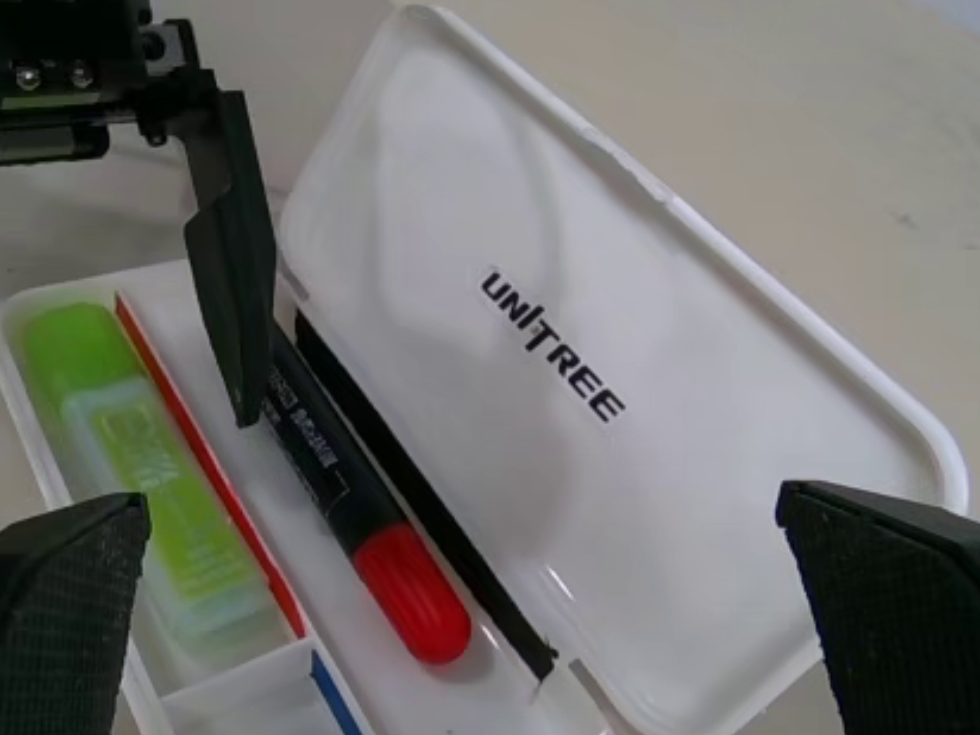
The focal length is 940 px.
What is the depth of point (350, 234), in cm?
28.3
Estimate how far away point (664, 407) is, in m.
0.210
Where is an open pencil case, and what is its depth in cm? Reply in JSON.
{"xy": [645, 467], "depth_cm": 21.5}
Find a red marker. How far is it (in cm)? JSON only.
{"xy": [362, 514], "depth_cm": 24.0}
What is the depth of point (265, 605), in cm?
22.7
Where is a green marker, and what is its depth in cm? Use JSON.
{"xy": [134, 443], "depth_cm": 25.1}
